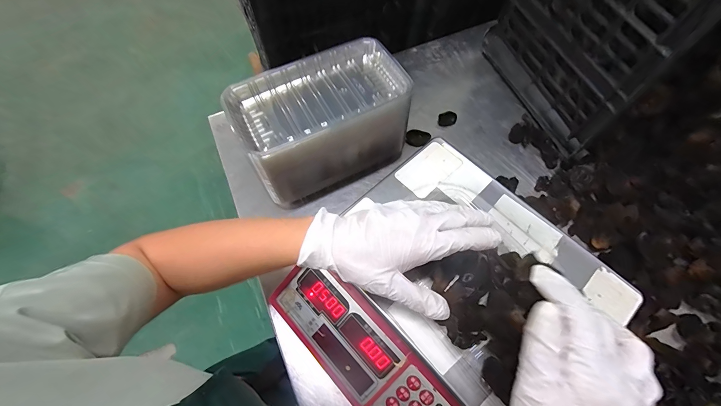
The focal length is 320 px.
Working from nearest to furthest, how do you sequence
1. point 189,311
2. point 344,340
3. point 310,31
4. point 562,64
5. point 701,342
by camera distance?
point 344,340, point 701,342, point 562,64, point 310,31, point 189,311

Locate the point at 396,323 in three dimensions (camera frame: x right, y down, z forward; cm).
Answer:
(3.8, 12.6, 33.5)

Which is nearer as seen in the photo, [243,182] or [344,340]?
[344,340]

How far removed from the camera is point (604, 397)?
0.20 m

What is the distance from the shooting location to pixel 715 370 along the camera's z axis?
0.40m

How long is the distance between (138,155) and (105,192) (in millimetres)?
252

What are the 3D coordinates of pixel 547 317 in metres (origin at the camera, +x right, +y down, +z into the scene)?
(0.131, 0.080, 0.224)

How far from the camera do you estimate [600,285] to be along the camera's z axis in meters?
0.35

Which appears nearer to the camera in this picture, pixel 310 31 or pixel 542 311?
pixel 542 311

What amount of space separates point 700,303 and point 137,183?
1959mm

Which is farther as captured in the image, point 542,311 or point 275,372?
point 275,372

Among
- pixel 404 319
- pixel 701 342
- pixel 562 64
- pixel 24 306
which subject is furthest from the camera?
pixel 562 64

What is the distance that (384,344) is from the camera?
354mm

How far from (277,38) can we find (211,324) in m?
1.06

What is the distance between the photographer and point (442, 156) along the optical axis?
0.42 m

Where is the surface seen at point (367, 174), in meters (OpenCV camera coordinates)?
(0.011, -0.048, 0.537)

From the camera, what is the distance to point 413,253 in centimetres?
29.2

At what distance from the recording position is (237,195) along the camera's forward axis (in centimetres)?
52.5

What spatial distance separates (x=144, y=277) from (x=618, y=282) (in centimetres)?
48.5

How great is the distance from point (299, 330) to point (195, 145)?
1.36 metres

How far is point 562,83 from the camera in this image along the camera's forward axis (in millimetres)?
511

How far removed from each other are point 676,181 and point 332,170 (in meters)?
0.50

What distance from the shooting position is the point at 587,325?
218mm
